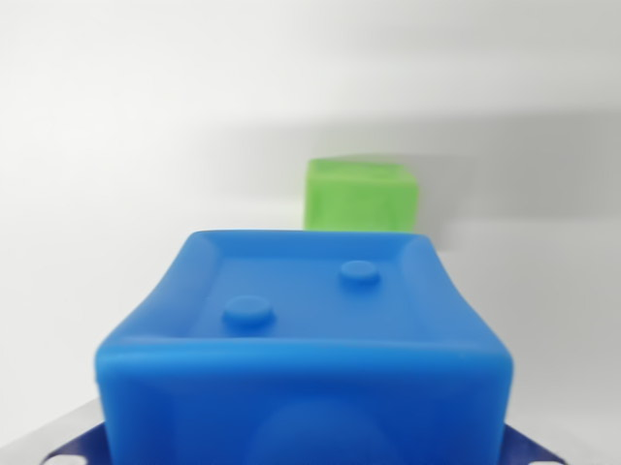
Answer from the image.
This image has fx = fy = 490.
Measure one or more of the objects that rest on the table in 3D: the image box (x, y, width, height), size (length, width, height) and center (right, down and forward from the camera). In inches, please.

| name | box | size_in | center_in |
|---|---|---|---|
| green block | [305, 159, 113, 73] | [2.0, 1.1, 2.0] | [1.0, -0.8, 10.0] |

